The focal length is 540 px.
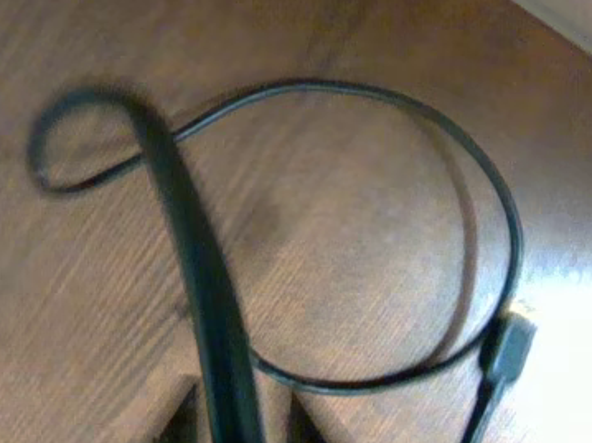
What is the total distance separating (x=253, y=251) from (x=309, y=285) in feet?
0.11

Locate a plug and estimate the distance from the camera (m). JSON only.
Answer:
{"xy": [516, 335], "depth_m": 0.289}

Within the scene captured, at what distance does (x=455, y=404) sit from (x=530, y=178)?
0.12 metres

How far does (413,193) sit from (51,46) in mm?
197

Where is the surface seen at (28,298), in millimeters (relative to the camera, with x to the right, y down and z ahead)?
(-137, 40, 263)

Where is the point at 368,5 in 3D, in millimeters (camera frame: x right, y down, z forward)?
(36, -108, 271)

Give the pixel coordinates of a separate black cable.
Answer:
[386, 106]

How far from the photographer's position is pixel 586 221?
0.950 feet

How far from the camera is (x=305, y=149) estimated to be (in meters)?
0.27

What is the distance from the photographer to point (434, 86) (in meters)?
0.28

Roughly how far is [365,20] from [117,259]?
0.17 m

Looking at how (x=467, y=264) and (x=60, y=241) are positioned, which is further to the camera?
(x=467, y=264)

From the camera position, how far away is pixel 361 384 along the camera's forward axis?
28.2 cm

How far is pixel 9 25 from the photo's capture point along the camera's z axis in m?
0.25

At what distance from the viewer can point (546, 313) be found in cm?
29.0

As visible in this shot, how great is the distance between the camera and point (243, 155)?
269 mm

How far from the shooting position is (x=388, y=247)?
0.28 m
